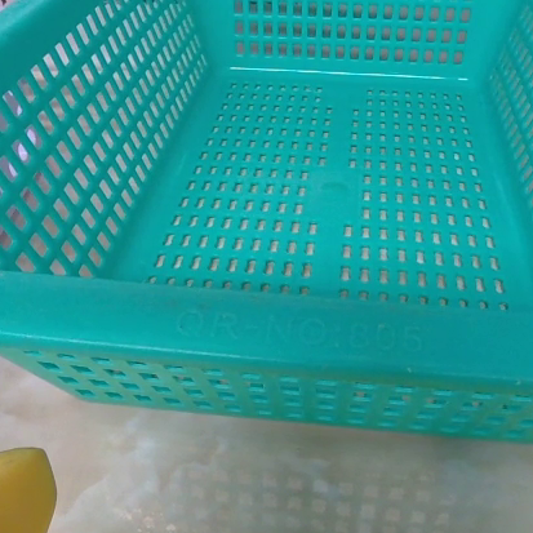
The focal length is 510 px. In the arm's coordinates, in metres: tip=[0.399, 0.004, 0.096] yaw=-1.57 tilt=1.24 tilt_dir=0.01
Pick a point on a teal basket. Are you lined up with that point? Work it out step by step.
Teal basket: pixel (315, 334)
Spot straight below the gripper: below the picture
Gap right in the picture ~ 0.002 m
Gap up in the picture ~ 0.016 m
Picture right, in the arm's axes = (cos(yaw), sin(yaw)) = (cos(-1.57), sin(-1.57)) = (0.001, -1.000)
Picture up, in the arm's axes = (-sin(yaw), cos(yaw)) = (1.000, 0.001)
Move = gap right * picture right + gap up * picture up = 0.002 * (0.001, -1.000) + 0.016 * (1.000, 0.001) = (0.016, -0.002) m
Target = tip + move = (0.399, 0.004) + (0.016, -0.002) = (0.415, 0.002) m
Distance to move = sqrt(0.016**2 + (-0.002)**2) = 0.016 m
Lined up (within 0.02 m)? 0.016 < 0.02, so yes
